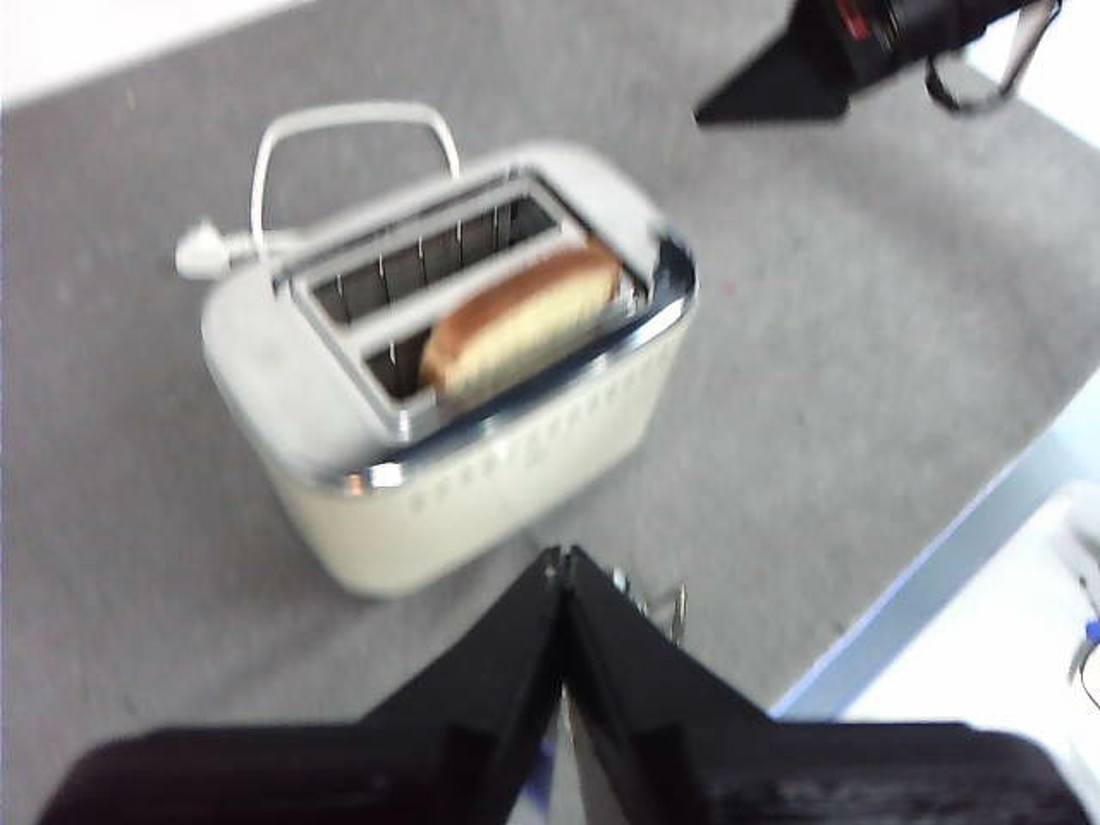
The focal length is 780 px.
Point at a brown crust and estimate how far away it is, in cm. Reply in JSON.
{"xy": [464, 325], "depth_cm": 34.6}
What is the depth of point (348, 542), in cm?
40.5
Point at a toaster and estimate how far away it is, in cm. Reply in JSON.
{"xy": [399, 480], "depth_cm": 34.7}
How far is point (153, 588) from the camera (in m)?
0.487
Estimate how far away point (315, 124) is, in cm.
69.9
